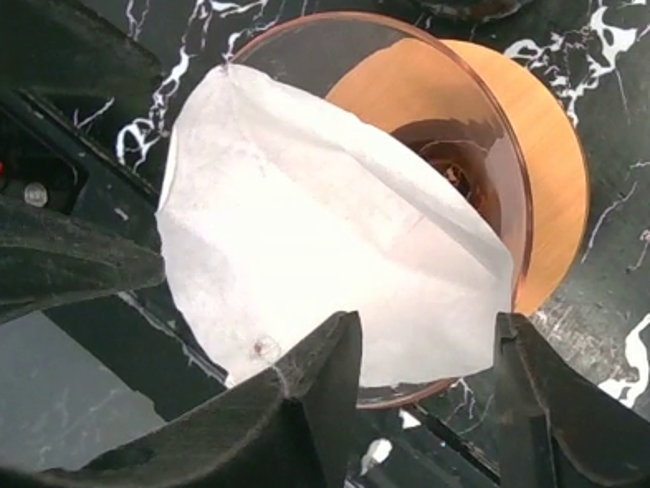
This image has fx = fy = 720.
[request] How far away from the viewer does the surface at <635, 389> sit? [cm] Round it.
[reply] 38
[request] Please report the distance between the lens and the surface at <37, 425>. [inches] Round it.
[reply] 23
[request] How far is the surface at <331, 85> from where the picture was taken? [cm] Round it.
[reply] 24
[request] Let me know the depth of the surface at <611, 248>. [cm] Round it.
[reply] 38
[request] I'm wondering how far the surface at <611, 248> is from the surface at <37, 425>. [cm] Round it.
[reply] 44
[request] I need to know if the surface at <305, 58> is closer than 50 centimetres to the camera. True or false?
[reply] True.
